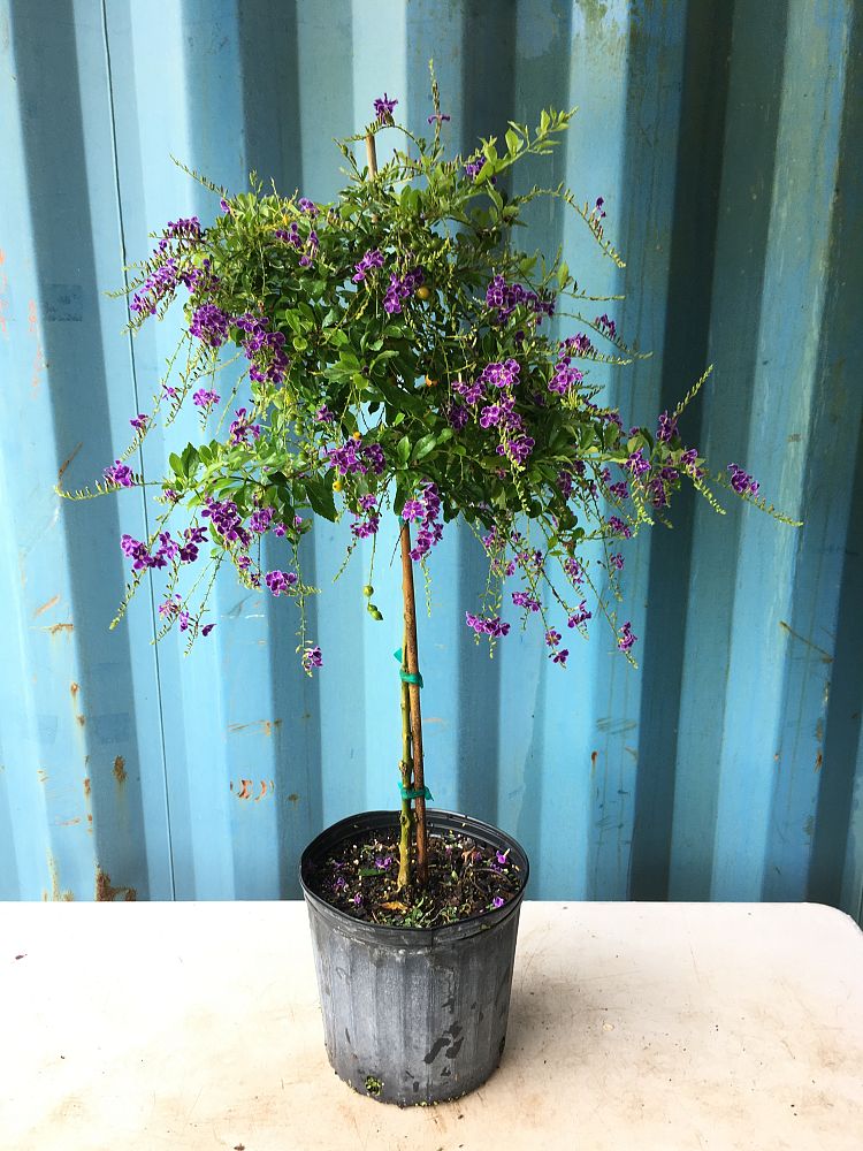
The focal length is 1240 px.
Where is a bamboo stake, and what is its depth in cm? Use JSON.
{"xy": [412, 691], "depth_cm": 134.7}
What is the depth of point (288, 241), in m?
1.15
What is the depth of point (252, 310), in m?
1.18
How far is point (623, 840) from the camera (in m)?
1.77
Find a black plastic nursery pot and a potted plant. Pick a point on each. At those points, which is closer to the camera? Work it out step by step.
Black plastic nursery pot: at (413, 981), depth ≈ 127.8 cm
Potted plant: at (422, 442), depth ≈ 115.9 cm
Depths: 115.9 < 127.8
Closer to the camera: potted plant
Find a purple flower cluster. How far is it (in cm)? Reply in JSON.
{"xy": [425, 519], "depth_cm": 118.7}
